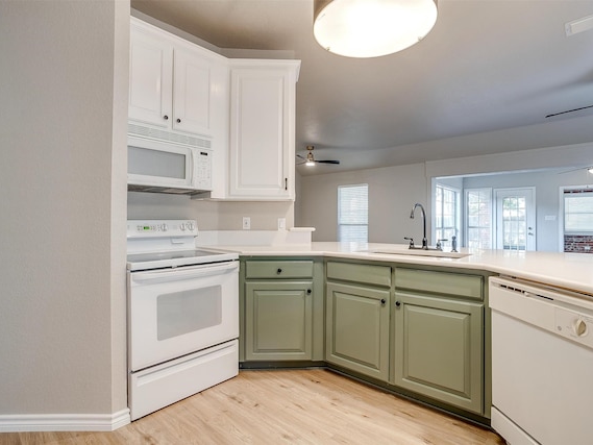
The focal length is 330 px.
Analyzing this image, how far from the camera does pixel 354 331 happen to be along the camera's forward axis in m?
2.15

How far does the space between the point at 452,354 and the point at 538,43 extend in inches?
103

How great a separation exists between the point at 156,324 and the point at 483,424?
1.82 m

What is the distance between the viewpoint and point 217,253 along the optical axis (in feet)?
7.05

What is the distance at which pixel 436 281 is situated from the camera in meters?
1.81

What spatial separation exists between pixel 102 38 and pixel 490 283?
92.7 inches

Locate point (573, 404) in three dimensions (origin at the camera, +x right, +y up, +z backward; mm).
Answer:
(1000, -658, -1181)

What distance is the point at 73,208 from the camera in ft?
5.48

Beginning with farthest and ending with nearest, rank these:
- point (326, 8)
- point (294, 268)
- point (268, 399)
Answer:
point (294, 268)
point (268, 399)
point (326, 8)

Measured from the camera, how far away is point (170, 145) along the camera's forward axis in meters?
2.19

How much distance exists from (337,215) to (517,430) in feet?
20.9

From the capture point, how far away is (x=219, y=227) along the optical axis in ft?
9.15

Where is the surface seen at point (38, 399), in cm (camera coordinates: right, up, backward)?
(-131, -90, -164)

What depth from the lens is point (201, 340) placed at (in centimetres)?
201

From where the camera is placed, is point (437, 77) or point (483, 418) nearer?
point (483, 418)

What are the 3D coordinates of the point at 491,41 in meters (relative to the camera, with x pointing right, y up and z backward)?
(1.57, 1.46, -2.64)

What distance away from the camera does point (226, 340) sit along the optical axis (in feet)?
7.09

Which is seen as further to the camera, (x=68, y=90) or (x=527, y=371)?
(x=68, y=90)

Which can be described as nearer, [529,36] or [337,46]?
[337,46]

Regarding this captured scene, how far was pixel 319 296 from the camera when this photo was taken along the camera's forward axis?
2.30 metres

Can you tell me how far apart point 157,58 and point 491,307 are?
247 centimetres

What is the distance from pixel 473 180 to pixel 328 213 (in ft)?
11.6

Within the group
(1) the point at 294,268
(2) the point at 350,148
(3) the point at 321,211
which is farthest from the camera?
(3) the point at 321,211
